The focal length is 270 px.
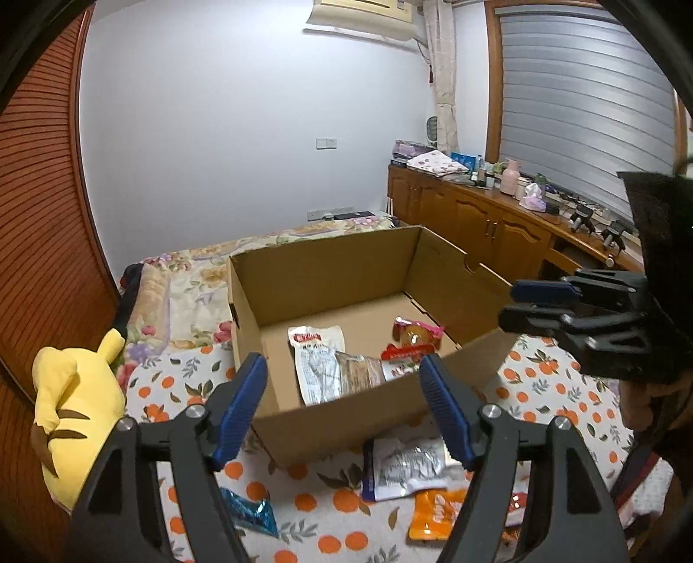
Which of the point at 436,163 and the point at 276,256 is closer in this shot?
the point at 276,256

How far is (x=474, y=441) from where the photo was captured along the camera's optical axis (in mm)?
64

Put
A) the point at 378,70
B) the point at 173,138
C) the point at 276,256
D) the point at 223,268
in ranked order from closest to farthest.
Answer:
1. the point at 276,256
2. the point at 223,268
3. the point at 173,138
4. the point at 378,70

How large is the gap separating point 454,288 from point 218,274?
981 mm

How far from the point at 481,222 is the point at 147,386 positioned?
5.626 feet

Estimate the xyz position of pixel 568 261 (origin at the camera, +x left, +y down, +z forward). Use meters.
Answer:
(-1.107, -0.130, 0.969)

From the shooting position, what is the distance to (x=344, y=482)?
0.686 feet

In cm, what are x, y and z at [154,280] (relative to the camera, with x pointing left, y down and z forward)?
(71.6, -2.7, 81.9)

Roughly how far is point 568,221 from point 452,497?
5.391 ft

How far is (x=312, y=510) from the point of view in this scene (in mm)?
182

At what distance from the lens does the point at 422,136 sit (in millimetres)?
2146

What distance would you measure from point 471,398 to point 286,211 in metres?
2.142

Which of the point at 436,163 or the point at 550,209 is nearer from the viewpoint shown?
the point at 550,209

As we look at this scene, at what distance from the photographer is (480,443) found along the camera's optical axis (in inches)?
2.49

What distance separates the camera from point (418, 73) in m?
1.769

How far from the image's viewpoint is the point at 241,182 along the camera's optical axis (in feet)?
5.813

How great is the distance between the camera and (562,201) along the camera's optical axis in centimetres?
117.9

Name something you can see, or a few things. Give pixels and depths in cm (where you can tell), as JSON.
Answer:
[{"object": "red-and-white packet", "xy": [403, 357], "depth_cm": 31.6}, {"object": "pink pack", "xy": [418, 334], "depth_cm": 34.6}, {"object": "louvred wooden door", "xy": [39, 217]}, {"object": "red label", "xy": [318, 360], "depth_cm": 32.5}, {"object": "white-and-blue packet", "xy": [403, 466], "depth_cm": 20.7}, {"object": "open cardboard box", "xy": [334, 418], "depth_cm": 17.8}]
